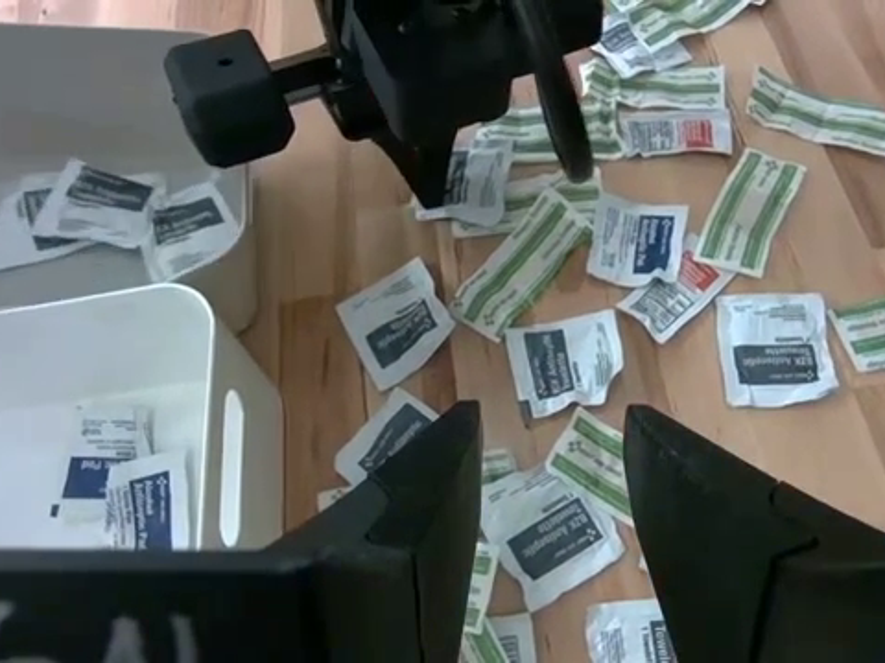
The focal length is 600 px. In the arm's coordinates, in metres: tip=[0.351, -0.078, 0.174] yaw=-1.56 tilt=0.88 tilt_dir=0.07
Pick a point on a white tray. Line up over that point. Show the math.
White tray: pixel (80, 398)
Spot straight below the gripper: (562, 577)
Error right in the picture ≈ -0.234 m
Error up in the picture ≈ 0.083 m
Picture right, in the arm's axes = (cos(yaw), sin(yaw)) = (cos(-1.56), sin(-1.56)) = (0.011, -1.000)
Picture up, in the arm's axes = (-sin(yaw), cos(yaw)) = (1.000, 0.011)
Move = error right × picture right + error up × picture up = -0.234 × (0.011, -1.000) + 0.083 × (1.000, 0.011) = (0.080, 0.235) m
Target = tip + move = (0.351, -0.078) + (0.080, 0.235) = (0.431, 0.157) m
Distance to move = √(0.080² + 0.235²) = 0.248 m
Lined up before moving (within 0.02 m)? 0.248 ≥ 0.02, so no
